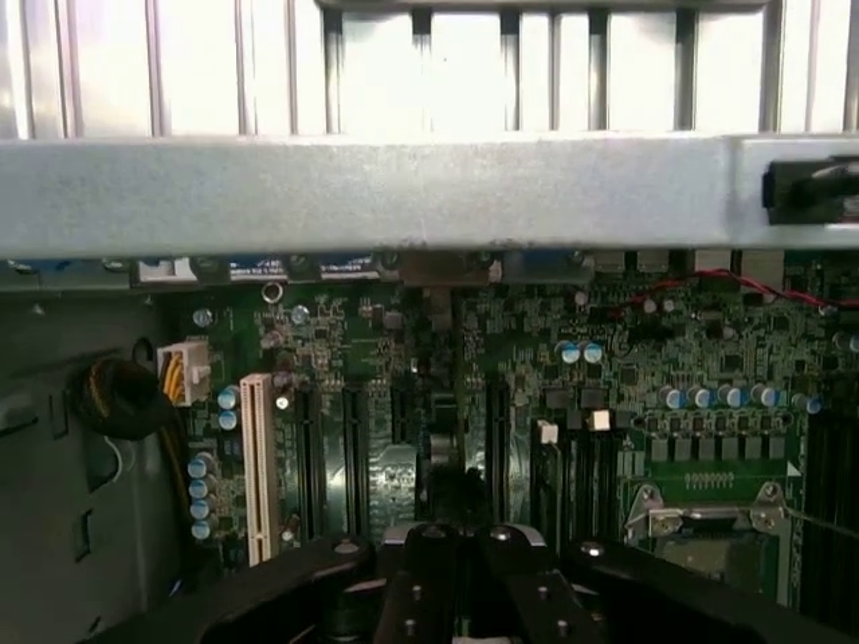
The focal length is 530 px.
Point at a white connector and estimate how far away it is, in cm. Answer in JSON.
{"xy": [192, 352], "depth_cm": 21.0}
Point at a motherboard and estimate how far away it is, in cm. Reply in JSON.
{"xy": [636, 403], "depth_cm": 23.1}
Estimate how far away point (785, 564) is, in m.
0.237
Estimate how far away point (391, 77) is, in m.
0.235
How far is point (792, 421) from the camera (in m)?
0.232
